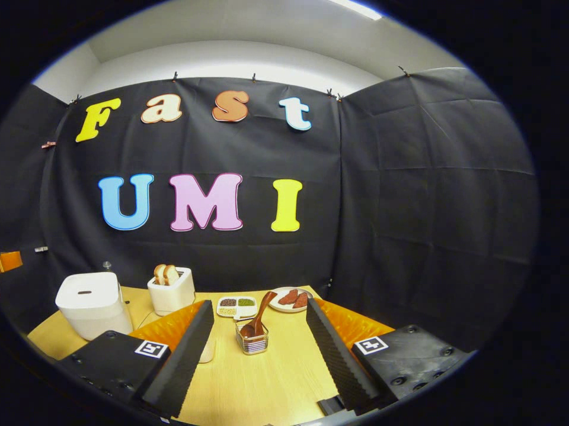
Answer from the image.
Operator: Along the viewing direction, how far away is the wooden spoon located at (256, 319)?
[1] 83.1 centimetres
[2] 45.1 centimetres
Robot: [2]
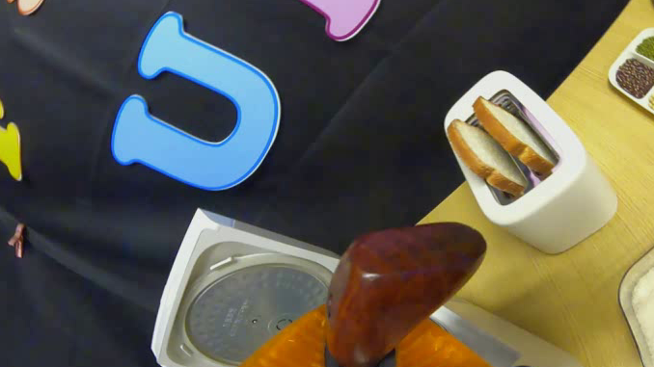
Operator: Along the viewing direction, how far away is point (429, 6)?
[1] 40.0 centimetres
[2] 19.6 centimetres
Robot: [1]
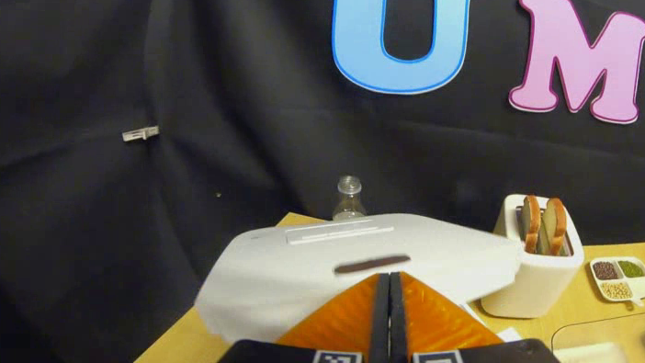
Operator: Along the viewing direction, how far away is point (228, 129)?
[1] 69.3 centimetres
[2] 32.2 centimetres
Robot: [1]
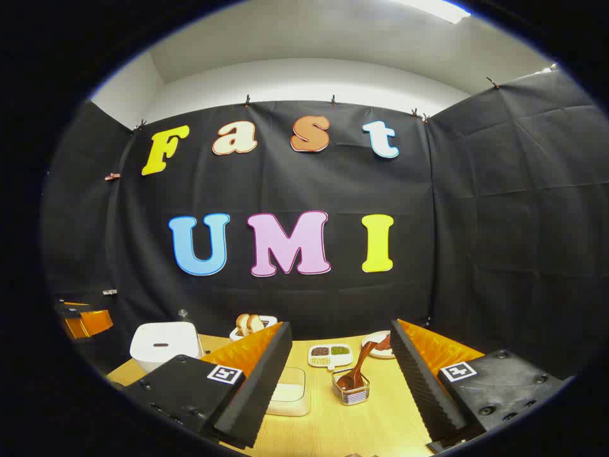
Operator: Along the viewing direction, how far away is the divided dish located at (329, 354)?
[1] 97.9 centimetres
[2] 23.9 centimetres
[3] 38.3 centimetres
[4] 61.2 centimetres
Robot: [4]
